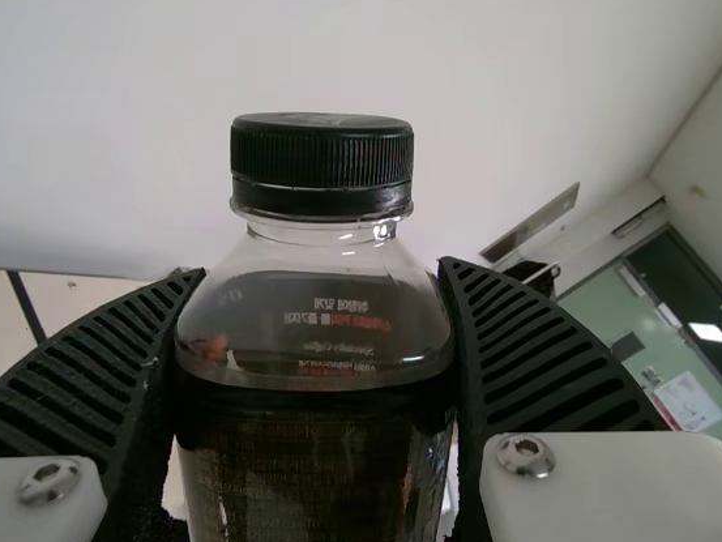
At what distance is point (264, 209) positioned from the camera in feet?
0.316

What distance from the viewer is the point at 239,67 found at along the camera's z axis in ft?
2.078

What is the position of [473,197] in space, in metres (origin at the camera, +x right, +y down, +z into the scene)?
(0.315, -0.205, 1.422)

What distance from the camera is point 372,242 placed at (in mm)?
101

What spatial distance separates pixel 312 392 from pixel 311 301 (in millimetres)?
17

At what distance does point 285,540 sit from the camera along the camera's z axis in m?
0.094

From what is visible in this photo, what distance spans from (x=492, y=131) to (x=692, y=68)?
831mm

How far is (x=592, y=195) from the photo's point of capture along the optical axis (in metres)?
2.119

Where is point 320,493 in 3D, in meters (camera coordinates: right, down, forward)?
(-0.007, 0.039, 0.091)

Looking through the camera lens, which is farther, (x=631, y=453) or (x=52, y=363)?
(x=52, y=363)

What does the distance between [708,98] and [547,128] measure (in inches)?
41.17

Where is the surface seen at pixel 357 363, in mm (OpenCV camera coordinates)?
(-1, 16, 88)

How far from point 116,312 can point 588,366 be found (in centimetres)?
9.0

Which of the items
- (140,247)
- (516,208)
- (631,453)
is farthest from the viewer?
(516,208)

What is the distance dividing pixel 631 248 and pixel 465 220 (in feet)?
6.148

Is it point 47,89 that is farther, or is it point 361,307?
point 47,89

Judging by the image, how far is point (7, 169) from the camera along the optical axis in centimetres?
58.8

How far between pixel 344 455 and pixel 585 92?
1.370 meters

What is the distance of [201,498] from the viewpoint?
100 mm

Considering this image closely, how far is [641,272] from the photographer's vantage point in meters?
3.113

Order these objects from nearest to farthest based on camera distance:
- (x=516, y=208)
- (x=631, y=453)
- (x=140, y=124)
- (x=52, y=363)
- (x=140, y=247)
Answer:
(x=631, y=453) < (x=52, y=363) < (x=140, y=124) < (x=140, y=247) < (x=516, y=208)

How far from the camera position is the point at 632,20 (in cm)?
107.8
